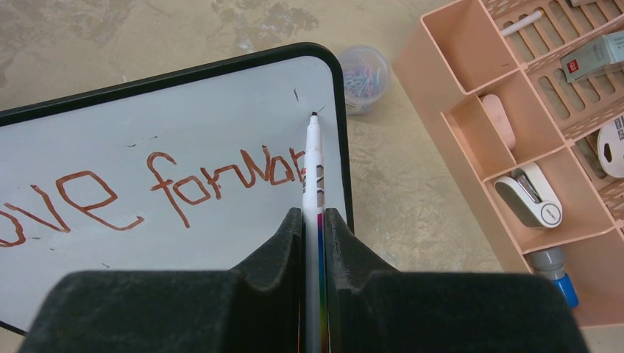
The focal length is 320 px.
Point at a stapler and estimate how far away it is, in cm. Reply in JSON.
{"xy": [525, 190], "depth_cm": 31.2}
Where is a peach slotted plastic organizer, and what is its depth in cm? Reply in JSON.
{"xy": [460, 62], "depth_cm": 35.1}
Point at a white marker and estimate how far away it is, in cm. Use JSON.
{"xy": [516, 26], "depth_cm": 38.2}
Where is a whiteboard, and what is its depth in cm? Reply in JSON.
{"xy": [115, 204], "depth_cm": 19.9}
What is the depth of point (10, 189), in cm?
17.6
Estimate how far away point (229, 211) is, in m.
0.224
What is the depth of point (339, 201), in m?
0.240
